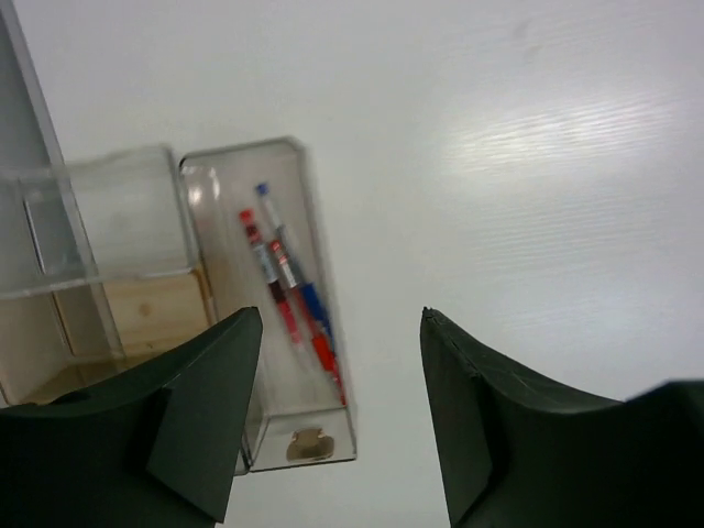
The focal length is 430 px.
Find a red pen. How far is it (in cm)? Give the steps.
Position in the image: (255, 239)
Edge pixels: (244, 210), (297, 344)
Span in pixels = sqrt((297 - 244)**2 + (344 - 210)**2) = 144 px
Actual span ~ 11.4 cm
Depth = focal length * actual span / span in pixels = 430 * 11.4 / 144 = 34.0 cm
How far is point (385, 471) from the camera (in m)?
0.383
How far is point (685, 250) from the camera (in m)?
0.329
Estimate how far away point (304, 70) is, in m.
0.307
